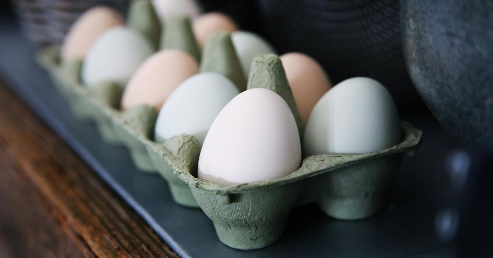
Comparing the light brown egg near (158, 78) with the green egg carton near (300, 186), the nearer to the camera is the green egg carton.
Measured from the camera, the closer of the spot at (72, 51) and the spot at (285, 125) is the spot at (285, 125).
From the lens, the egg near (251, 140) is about 33.4 centimeters away.
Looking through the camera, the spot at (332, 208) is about 37.4 centimeters away.
